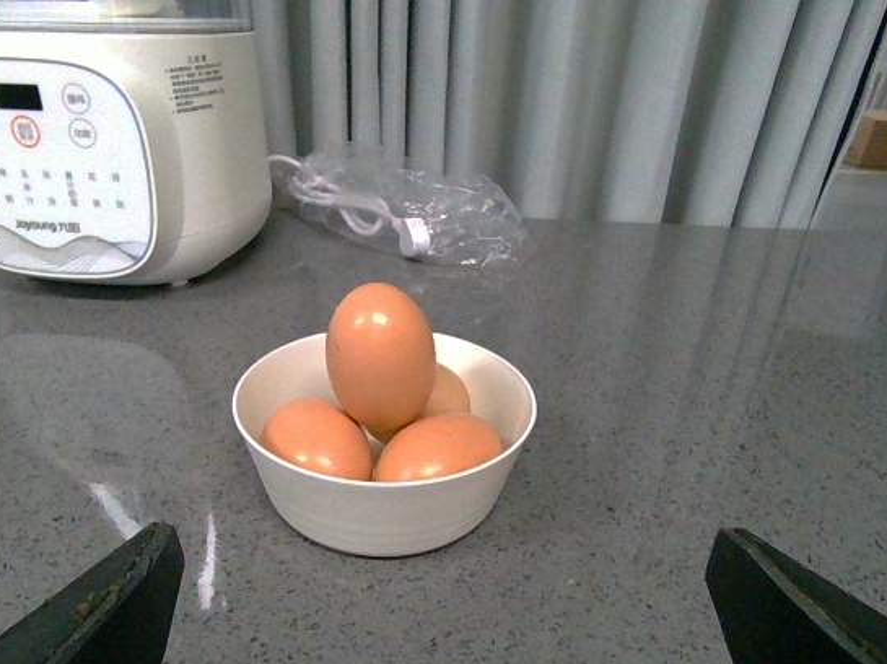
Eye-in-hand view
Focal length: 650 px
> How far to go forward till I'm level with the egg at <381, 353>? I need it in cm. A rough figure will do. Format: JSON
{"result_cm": 14}
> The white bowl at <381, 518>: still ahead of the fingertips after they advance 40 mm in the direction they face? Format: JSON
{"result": true}
